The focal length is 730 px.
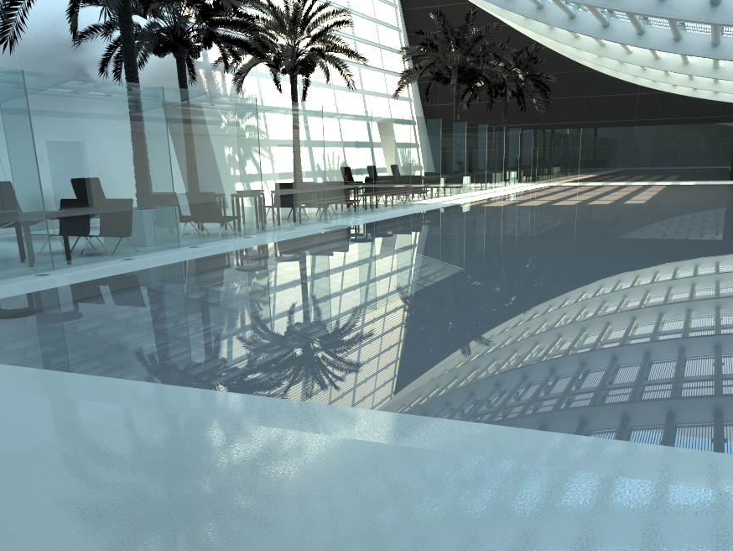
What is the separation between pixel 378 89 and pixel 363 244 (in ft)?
85.3

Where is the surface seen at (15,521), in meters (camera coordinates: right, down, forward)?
(-1.48, 1.02, 2.96)

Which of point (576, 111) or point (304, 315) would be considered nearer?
point (304, 315)

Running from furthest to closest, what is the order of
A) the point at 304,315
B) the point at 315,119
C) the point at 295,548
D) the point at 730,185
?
the point at 730,185, the point at 315,119, the point at 304,315, the point at 295,548

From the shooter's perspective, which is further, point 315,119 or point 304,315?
point 315,119

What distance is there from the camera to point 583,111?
3967 centimetres

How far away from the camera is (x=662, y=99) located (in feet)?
125

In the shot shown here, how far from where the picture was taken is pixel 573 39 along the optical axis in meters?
27.4

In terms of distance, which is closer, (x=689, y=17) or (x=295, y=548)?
(x=295, y=548)

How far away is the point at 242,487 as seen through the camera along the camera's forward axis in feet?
10.6

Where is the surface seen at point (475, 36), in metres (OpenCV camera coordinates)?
(4.15, -8.96, 29.76)

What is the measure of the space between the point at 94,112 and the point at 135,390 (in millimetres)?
7715

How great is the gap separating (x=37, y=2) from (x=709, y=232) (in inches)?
653

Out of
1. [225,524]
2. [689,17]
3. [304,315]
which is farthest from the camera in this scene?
[689,17]

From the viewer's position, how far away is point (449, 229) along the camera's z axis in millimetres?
15876

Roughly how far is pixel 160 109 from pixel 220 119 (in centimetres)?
170

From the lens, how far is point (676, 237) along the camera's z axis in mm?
13359

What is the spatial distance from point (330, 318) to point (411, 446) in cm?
347

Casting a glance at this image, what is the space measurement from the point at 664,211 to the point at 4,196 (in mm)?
15677

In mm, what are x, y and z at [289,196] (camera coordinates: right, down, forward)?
(-1698, -1694, 16704)

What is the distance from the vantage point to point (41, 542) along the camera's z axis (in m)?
2.77

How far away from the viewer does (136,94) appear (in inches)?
483

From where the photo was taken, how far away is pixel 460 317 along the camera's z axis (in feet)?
23.1
